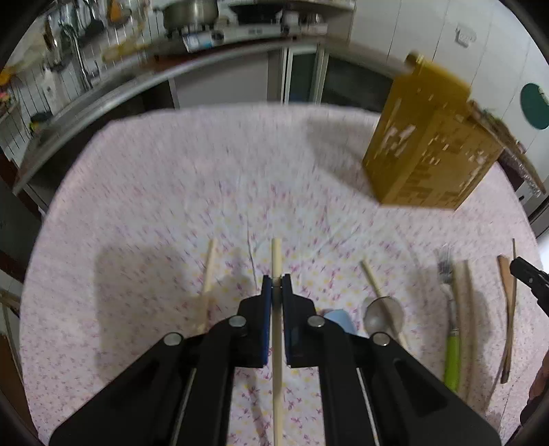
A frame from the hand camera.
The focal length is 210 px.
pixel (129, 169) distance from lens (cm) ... 23
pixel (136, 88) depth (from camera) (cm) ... 42
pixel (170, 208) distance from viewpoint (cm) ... 20
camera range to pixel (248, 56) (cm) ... 72
